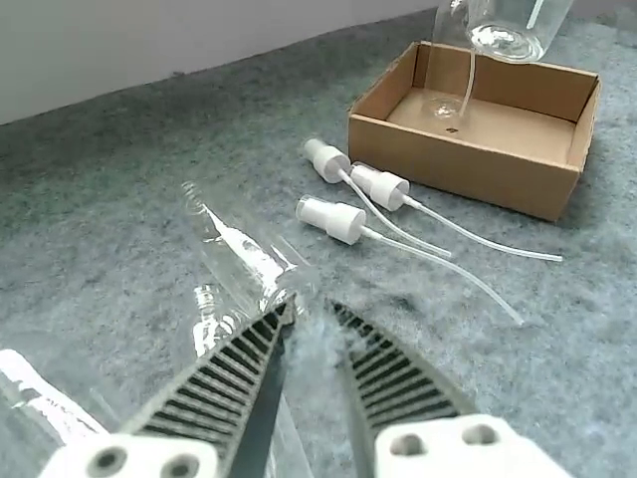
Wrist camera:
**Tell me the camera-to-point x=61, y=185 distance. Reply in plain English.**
It's about 32.9 cm away.

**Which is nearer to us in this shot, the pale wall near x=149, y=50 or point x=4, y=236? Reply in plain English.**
Looks like point x=4, y=236.

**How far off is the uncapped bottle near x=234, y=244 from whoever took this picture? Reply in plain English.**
Roughly 28.4 cm.

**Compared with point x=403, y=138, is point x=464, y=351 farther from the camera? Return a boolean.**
false

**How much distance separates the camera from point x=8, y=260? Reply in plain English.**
It's about 27.5 cm away.

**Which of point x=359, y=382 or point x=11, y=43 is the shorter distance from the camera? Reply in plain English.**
Point x=359, y=382 is closest.

